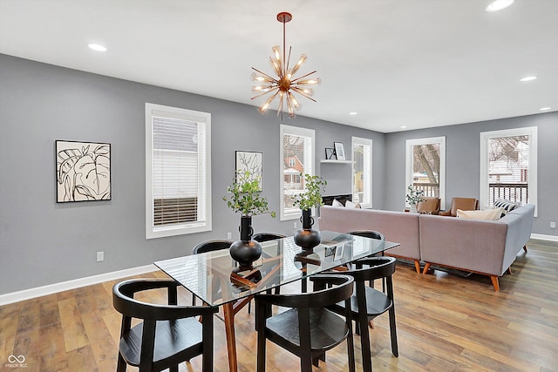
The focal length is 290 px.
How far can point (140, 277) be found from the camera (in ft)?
12.3

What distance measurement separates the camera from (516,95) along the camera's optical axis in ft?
14.6

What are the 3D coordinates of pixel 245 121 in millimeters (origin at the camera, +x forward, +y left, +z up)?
(4930, 576, 1108)

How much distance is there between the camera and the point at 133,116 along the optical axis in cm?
377

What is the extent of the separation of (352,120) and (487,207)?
3.41m

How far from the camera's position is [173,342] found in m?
1.49

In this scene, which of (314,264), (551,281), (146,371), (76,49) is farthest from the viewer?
(551,281)

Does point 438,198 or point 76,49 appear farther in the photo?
point 438,198

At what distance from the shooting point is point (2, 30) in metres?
2.49

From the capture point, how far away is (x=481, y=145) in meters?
6.46

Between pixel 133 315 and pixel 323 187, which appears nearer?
pixel 133 315

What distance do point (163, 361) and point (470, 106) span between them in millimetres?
5951

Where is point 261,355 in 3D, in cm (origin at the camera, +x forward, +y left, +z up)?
(158, 10, -93)

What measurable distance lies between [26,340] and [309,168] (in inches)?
193

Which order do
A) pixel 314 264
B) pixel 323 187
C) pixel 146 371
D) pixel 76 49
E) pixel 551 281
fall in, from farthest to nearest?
1. pixel 323 187
2. pixel 551 281
3. pixel 76 49
4. pixel 314 264
5. pixel 146 371

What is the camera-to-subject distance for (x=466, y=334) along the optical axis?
233 centimetres

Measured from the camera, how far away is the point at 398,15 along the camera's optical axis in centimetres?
225

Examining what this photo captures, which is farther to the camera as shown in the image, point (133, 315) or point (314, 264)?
point (314, 264)

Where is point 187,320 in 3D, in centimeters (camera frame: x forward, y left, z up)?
(172, 55, -80)

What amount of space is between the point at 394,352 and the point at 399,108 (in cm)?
440

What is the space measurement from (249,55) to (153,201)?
232 cm

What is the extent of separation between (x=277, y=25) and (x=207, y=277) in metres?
2.06

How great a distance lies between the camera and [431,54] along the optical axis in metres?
2.98
